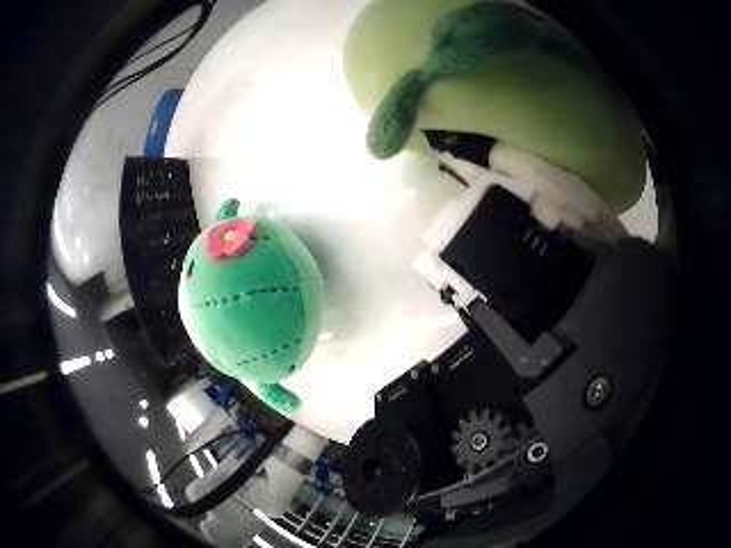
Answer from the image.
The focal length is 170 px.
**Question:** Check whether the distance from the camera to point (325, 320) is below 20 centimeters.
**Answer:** Yes

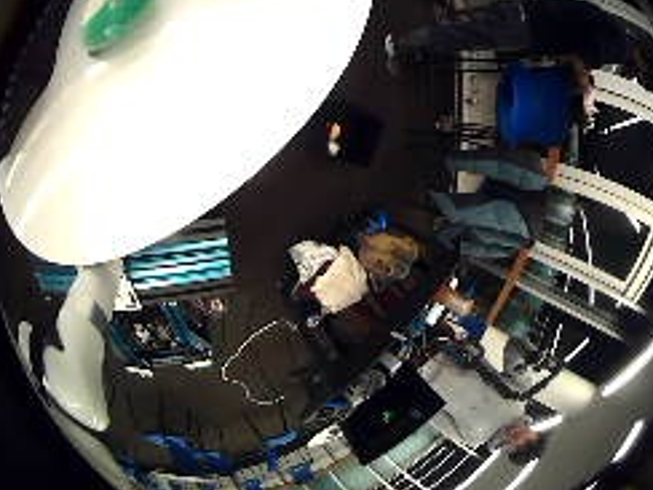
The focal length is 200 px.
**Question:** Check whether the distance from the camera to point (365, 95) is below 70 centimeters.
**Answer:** No

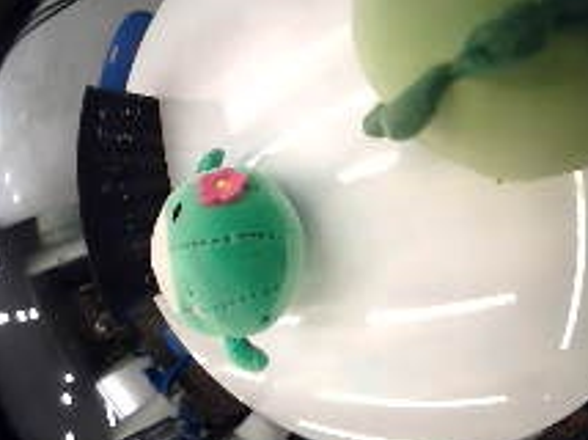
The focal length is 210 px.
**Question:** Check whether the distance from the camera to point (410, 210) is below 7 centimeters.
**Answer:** No

